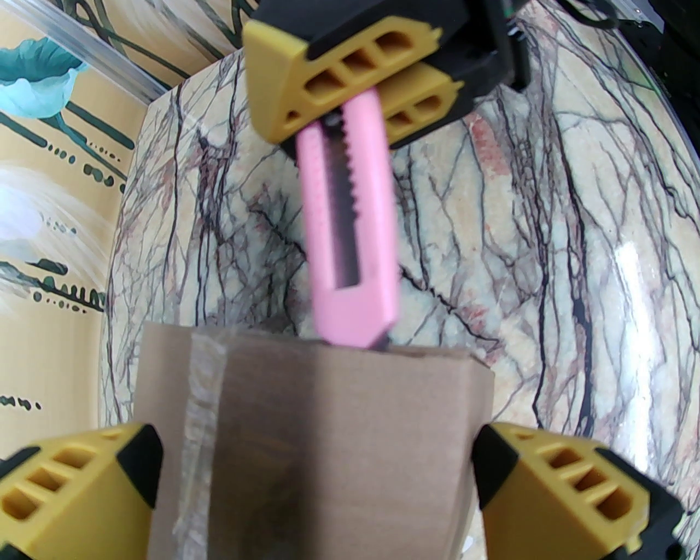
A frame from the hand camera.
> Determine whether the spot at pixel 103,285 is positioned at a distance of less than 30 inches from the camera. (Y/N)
Y
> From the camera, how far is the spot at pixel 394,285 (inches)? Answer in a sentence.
Looking through the camera, the spot at pixel 394,285 is about 3.5 inches away.
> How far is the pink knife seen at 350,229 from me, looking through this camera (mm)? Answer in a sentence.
The camera is separated from the pink knife seen at 350,229 by 100 millimeters.
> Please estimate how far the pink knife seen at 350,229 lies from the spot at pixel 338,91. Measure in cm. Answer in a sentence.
The 3D distance between the pink knife seen at 350,229 and the spot at pixel 338,91 comes to 4.0 centimeters.
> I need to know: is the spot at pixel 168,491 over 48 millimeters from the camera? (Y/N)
Y
